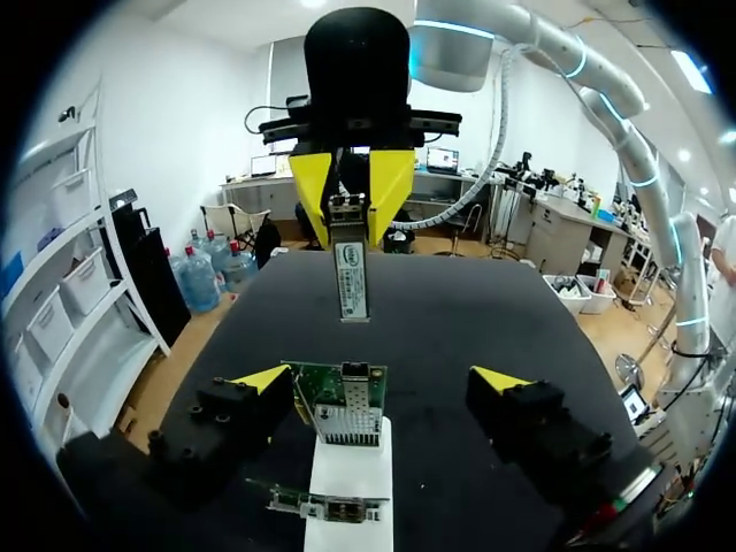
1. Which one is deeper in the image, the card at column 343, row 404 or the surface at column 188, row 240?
the surface at column 188, row 240
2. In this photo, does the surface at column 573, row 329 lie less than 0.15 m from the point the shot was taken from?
no
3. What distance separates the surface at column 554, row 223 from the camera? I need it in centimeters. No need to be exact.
approx. 146 cm
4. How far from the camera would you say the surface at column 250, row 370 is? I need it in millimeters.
approx. 288 mm
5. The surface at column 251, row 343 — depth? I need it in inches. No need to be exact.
approx. 13 in
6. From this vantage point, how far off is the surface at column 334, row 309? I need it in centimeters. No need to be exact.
approx. 41 cm
